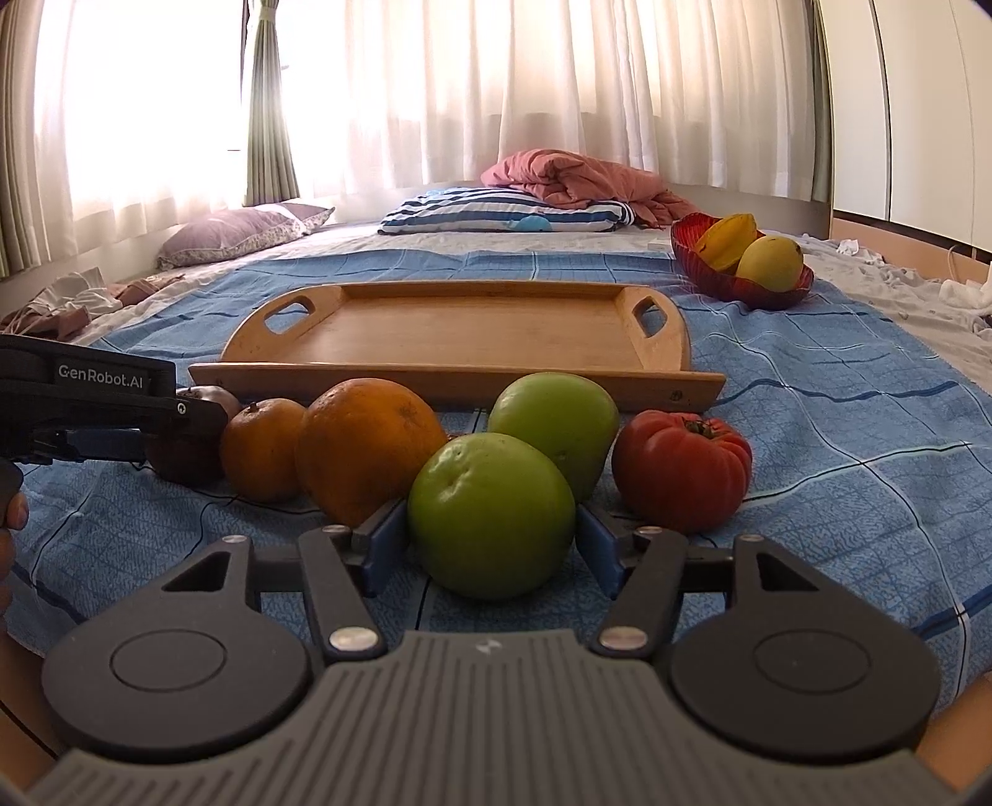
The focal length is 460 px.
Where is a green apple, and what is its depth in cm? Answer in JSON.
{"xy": [490, 510], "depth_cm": 11.8}
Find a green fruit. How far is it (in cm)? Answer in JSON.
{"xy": [566, 415], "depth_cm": 18.2}
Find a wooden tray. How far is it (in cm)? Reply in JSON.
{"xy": [456, 342], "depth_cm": 37.1}
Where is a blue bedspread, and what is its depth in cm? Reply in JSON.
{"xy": [869, 438], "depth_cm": 21.0}
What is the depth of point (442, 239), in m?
1.076
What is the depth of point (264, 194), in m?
1.527
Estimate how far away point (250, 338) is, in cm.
34.7
